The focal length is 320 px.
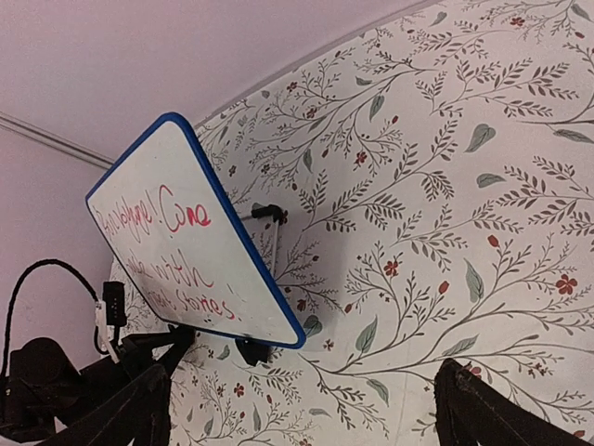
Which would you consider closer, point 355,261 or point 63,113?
point 355,261

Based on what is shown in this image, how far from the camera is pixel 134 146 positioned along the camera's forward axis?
0.762 ft

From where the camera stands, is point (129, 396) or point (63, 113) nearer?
point (129, 396)

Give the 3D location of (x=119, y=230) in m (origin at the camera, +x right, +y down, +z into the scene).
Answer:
(-0.213, 0.011, 0.335)

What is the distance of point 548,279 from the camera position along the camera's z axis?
0.164 m

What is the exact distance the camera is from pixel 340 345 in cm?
25.6

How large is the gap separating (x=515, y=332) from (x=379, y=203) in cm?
15.6

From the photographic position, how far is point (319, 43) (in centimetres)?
41.0

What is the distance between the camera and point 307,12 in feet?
1.196

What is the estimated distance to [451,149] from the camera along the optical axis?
0.239 meters

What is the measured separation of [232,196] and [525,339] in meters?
0.373

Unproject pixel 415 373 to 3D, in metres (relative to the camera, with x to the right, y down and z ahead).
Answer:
(0.087, 0.113, 0.207)

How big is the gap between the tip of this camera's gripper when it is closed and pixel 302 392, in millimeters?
201

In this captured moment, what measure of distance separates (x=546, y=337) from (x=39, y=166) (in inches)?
39.43

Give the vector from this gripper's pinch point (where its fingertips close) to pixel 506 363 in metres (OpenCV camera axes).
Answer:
(0.138, 0.043, 0.073)

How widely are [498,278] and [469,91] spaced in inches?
6.47

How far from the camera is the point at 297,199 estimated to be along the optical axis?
34.1cm

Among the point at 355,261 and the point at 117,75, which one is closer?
the point at 355,261

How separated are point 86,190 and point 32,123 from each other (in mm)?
249

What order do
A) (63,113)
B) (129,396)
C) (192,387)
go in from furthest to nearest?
(63,113) > (192,387) > (129,396)

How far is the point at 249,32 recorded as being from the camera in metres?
0.402

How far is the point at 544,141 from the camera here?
0.609ft

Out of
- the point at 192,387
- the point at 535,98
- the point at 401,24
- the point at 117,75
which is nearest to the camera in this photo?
the point at 535,98

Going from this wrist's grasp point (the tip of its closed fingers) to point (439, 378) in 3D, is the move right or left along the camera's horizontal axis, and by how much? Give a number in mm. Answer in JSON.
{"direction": "right", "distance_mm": 44}

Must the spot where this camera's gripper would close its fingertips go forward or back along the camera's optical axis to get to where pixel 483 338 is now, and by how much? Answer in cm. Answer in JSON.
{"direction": "forward", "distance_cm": 9.0}

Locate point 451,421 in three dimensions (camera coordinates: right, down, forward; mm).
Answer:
(46, 59, 74)

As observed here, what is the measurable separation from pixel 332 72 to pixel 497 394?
384 millimetres
